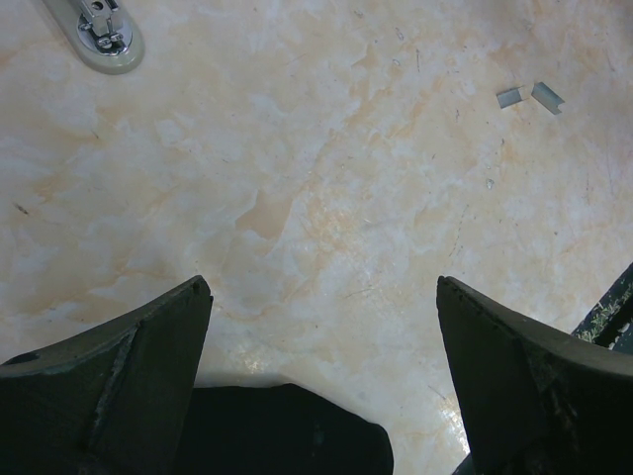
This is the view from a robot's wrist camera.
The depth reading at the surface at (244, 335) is 0.25 metres.
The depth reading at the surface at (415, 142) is 0.31 metres.
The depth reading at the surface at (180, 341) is 0.12 metres.
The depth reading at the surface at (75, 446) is 0.07 metres.
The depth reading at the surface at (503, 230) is 0.34 metres.
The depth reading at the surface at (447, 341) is 0.14 metres.
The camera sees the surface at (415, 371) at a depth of 0.29 metres.
